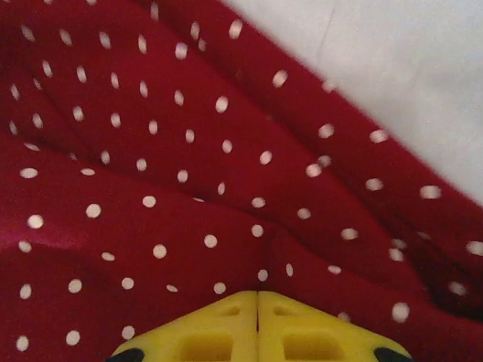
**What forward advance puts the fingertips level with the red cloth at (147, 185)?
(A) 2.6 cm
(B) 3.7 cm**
B

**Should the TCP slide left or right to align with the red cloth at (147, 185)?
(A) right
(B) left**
B

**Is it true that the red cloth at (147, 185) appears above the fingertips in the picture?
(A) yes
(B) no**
A

